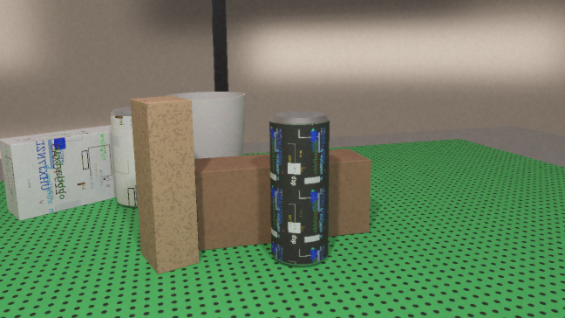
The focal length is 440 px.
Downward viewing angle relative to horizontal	14°
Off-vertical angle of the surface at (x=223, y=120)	3°
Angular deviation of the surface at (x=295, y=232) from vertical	0°
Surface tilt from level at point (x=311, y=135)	90°
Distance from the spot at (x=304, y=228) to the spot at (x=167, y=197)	5in
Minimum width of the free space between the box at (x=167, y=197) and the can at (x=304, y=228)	3in
